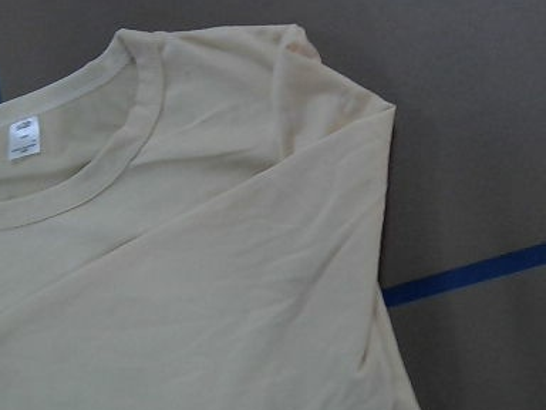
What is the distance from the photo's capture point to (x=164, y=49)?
1.285 ft

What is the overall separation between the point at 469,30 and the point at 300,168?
0.117 m

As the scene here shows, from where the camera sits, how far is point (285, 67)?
0.354 m

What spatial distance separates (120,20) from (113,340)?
192mm

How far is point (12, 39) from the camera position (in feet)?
1.401

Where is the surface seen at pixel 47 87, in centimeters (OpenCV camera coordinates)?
(-14.2, -7.4, 41.5)

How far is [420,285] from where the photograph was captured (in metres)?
0.337

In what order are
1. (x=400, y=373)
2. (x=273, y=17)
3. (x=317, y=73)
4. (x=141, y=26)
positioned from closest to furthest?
(x=400, y=373)
(x=317, y=73)
(x=273, y=17)
(x=141, y=26)

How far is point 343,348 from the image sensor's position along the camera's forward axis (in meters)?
0.319

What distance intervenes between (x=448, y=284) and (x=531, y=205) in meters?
0.057

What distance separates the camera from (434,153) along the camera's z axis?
0.342 meters

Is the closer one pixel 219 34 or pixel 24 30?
pixel 219 34

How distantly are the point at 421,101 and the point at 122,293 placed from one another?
19.8 cm

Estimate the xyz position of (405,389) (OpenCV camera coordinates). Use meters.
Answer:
(0.064, 0.088, 0.319)

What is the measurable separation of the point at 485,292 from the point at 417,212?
0.170 feet

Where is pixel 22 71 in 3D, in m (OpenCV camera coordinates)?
(-0.160, -0.085, 0.422)

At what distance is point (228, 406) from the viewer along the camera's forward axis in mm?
349

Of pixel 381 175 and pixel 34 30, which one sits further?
pixel 34 30

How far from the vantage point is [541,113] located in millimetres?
328

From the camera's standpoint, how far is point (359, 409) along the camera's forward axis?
31.7 centimetres

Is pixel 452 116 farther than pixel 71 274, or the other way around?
pixel 71 274

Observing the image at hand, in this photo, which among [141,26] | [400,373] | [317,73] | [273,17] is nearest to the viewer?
[400,373]

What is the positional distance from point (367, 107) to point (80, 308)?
0.658 feet
